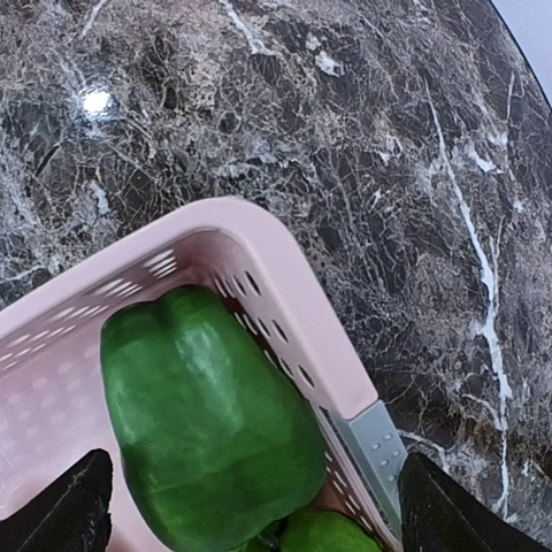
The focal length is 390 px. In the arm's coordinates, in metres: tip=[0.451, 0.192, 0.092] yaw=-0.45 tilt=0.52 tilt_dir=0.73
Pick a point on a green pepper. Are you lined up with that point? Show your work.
Green pepper: pixel (221, 442)
Spot straight below the gripper: (247, 459)
Gap right in the image ≈ -0.008 m
Gap up in the image ≈ 0.006 m
Image right, in the arm's axes = (cos(yaw), sin(yaw)) = (cos(-0.45), sin(-0.45)) = (0.900, -0.435)
Image up, in the arm's axes = (-sin(yaw), cos(yaw)) = (0.435, 0.900)
Move = gap right × image right + gap up × image up = -0.008 × (0.900, -0.435) + 0.006 × (0.435, 0.900) = (-0.005, 0.009) m
Goal = tip + move = (0.451, 0.192) + (-0.005, 0.009) = (0.446, 0.201) m
Length of the move = √((-0.005)² + 0.009²) = 0.010 m
Lined up (within 0.02 m)? 0.010 < 0.02, so yes
